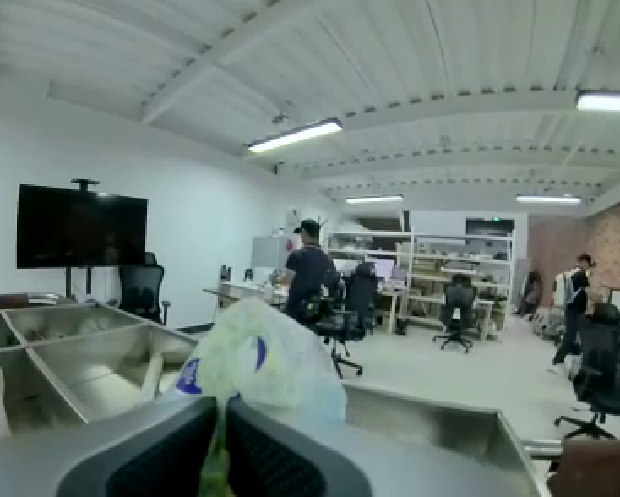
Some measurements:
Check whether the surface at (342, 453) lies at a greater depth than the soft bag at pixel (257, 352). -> No
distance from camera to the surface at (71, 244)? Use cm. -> Roughly 160.0 cm.
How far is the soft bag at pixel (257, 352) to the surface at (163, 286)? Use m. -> Somewhere around 3.225 m.
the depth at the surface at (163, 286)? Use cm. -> About 276.7 cm from the camera.
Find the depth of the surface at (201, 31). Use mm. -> The depth is 1585 mm.
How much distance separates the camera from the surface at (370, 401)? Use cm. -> I'd say 28.8 cm.
